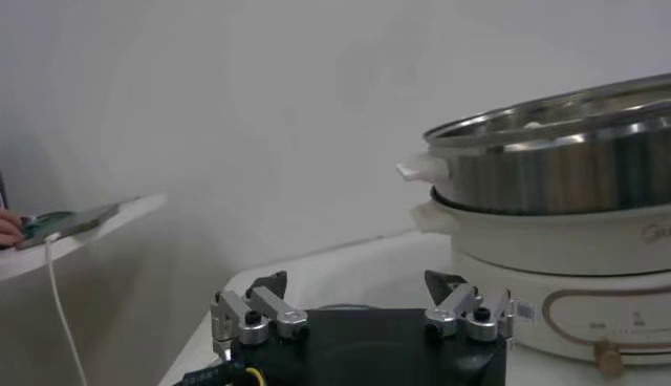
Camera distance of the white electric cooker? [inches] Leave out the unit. 10.3
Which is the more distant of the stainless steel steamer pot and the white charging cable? white charging cable
